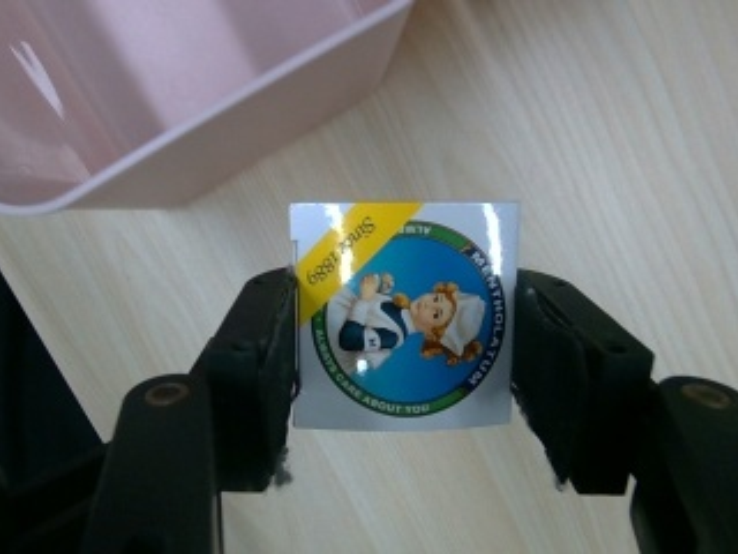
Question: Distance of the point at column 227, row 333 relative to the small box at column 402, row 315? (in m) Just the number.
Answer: 0.036

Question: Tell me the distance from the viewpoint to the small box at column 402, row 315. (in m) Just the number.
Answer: 0.099

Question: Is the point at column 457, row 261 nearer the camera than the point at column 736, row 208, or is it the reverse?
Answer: point at column 457, row 261

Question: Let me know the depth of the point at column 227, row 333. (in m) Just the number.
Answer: 0.077

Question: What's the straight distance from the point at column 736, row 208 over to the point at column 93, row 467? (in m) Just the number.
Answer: 0.333

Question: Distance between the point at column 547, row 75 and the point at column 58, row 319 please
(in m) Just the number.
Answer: 0.293

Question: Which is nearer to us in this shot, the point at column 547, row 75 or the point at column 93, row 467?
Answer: point at column 93, row 467

